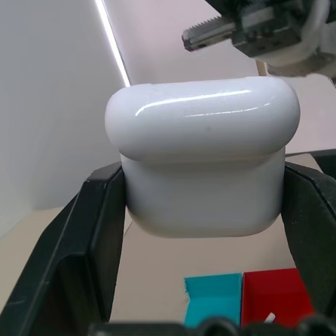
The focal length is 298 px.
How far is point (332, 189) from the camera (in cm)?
7.2
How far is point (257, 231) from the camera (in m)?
0.092
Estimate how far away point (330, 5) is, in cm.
21.3
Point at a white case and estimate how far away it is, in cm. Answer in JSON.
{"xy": [203, 155], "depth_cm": 7.8}
